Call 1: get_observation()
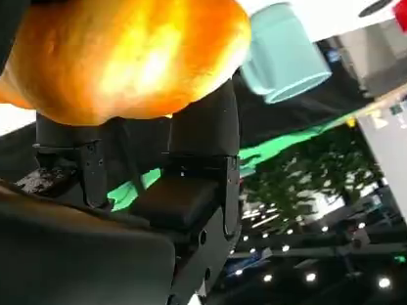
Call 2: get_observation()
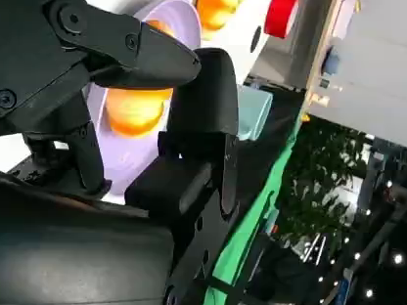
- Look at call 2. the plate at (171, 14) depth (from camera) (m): 0.36
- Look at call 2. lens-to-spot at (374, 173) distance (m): 4.79
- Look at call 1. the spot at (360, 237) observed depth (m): 4.91
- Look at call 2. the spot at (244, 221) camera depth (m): 1.08
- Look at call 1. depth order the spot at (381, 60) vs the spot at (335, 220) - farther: spot at (335, 220)
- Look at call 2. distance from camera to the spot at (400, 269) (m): 4.94
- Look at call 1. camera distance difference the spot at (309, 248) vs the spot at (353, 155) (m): 1.43
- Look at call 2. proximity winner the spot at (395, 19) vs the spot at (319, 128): spot at (395, 19)
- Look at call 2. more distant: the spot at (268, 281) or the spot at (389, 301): spot at (389, 301)
